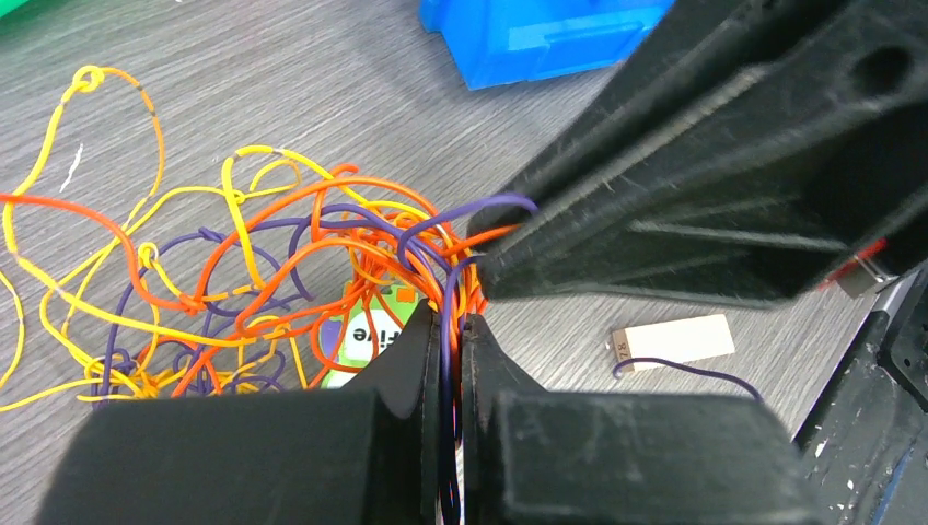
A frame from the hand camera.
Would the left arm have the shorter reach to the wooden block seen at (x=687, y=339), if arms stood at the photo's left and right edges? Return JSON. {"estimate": "no"}
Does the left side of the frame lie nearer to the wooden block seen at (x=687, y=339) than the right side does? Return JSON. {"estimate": "no"}
